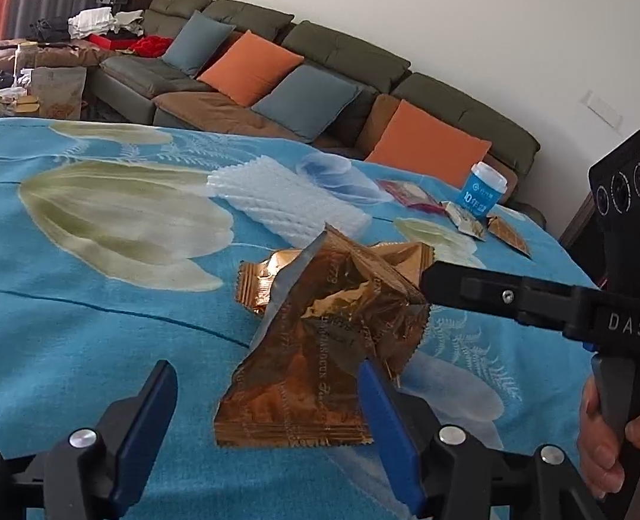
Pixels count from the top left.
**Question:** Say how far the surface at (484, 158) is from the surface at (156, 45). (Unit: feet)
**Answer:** About 6.8 feet.

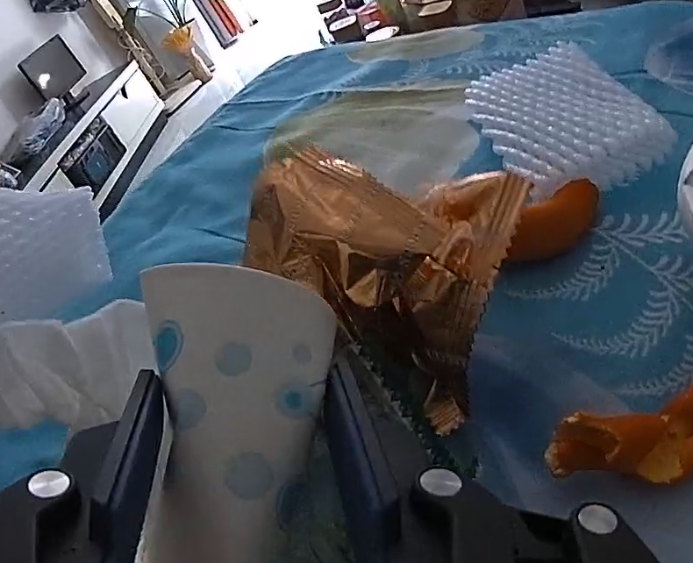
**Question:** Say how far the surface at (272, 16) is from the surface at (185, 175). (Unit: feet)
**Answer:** About 12.4 feet.

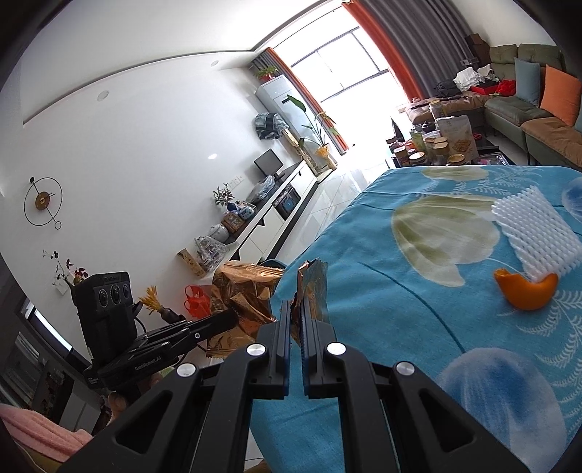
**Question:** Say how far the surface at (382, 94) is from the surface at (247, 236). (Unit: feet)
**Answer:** About 10.6 feet.

